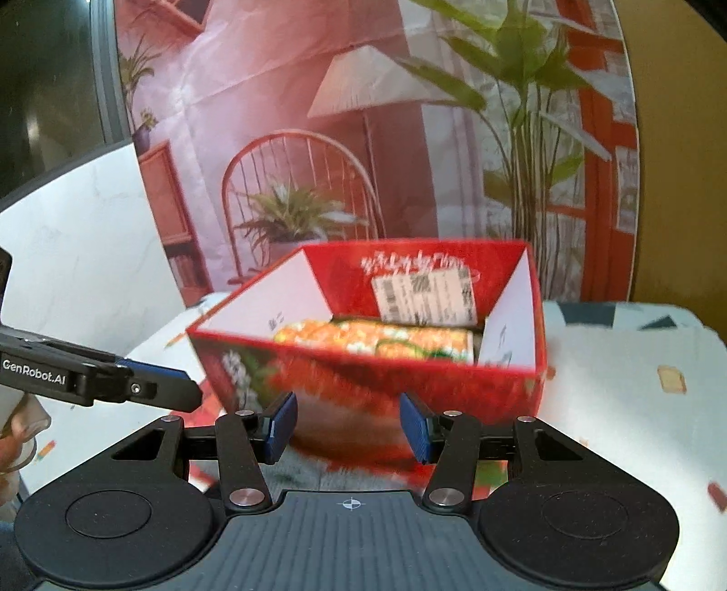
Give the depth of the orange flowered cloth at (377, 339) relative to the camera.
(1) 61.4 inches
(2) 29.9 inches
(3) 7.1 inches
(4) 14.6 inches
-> (4) 14.6 inches
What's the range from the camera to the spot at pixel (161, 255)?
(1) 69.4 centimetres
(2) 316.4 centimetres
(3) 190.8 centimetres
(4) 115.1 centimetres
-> (4) 115.1 centimetres
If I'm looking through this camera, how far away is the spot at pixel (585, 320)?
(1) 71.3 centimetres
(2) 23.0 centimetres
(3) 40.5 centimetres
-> (3) 40.5 centimetres
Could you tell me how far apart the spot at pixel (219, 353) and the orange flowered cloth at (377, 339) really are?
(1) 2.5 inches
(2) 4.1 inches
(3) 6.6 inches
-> (3) 6.6 inches
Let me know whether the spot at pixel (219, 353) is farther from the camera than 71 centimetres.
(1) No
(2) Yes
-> (1) No
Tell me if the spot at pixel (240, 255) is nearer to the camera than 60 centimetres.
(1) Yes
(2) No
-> (2) No
